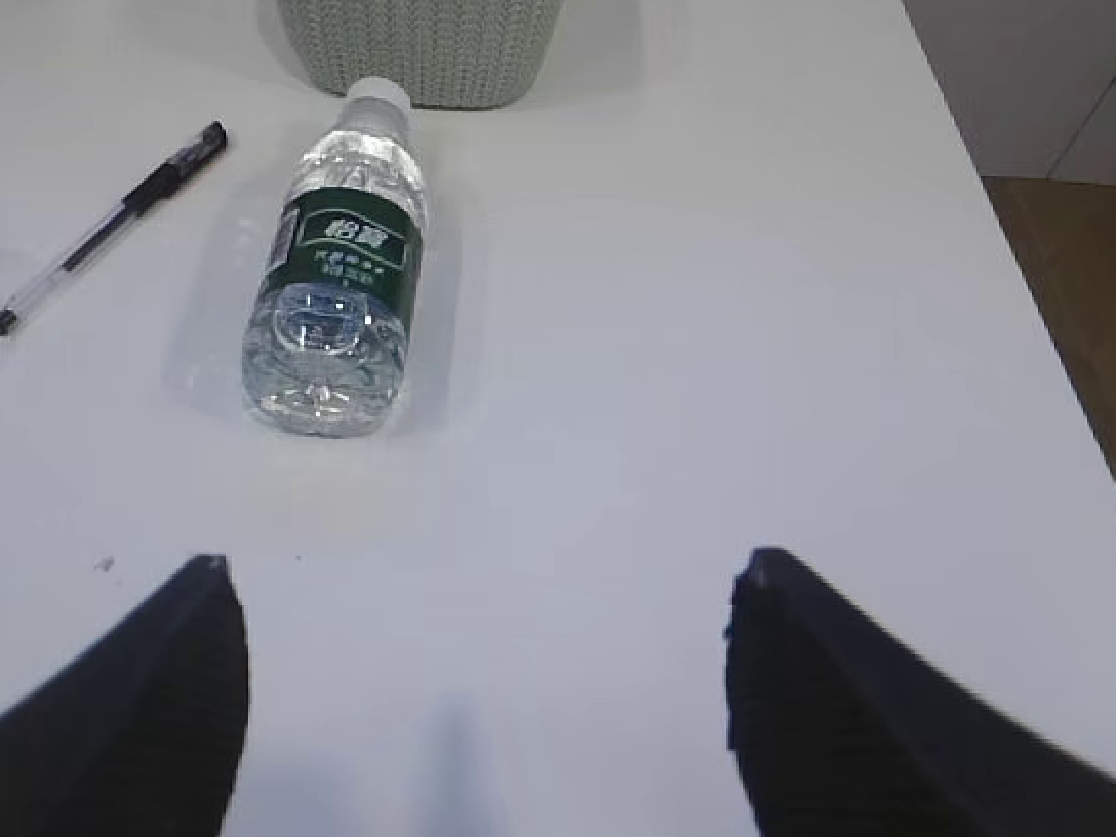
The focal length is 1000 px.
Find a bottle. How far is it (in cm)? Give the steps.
Position in the image: (339, 265)
Endpoints: (271, 245), (419, 268)
Apparent span = √((419 − 271)² + (268 − 245)²) = 150 px
True span ≈ 5.8 cm
Distance = focal length × true span ÷ apparent span = 1000 × 5.8 ÷ 150 = 38.7 cm
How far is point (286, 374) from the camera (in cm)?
36.4
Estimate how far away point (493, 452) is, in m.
0.396
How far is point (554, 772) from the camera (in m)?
0.323
